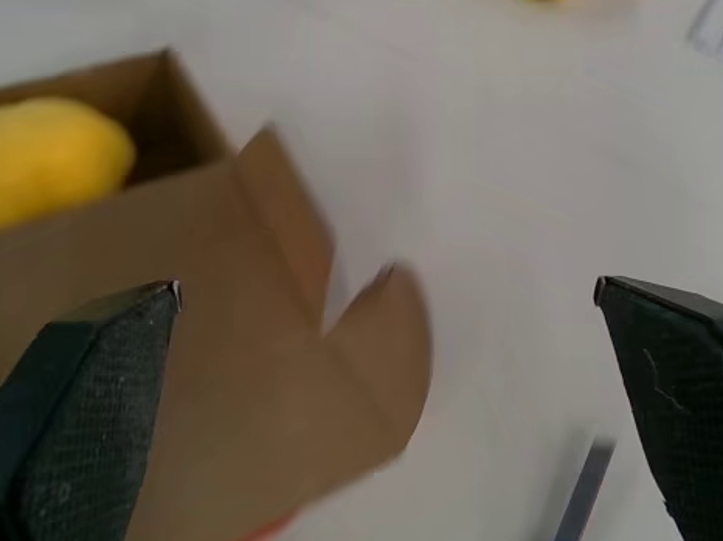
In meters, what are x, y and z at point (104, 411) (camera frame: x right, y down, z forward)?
(-0.030, 0.017, 0.073)

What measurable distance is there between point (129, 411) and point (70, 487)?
0.018m

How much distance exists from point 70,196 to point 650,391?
0.248 m

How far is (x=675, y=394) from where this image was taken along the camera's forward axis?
7.9cm

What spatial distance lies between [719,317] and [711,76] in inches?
18.06

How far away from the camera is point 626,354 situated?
3.70 inches

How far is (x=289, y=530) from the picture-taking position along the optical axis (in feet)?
0.737

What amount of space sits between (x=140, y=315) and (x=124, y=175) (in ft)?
0.733

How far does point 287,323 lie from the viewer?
225 mm

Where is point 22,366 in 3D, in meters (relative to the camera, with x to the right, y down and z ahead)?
(-0.038, 0.011, 0.068)

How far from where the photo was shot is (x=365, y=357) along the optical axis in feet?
0.733

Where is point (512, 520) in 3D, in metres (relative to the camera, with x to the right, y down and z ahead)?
(0.058, 0.097, 0.238)

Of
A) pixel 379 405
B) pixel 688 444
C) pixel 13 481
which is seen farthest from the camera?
pixel 379 405

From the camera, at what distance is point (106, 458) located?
73 millimetres

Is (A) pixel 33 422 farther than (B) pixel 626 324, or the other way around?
(B) pixel 626 324

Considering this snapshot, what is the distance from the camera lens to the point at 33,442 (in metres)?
0.058

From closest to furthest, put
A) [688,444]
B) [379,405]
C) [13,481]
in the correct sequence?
[13,481] → [688,444] → [379,405]

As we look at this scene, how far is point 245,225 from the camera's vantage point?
25.0cm

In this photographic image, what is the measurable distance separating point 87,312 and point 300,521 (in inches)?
6.72

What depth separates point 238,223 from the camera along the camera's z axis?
9.84 inches

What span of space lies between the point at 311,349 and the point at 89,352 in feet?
0.503

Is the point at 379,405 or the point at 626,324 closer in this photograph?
the point at 626,324

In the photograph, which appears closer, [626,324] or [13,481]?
[13,481]
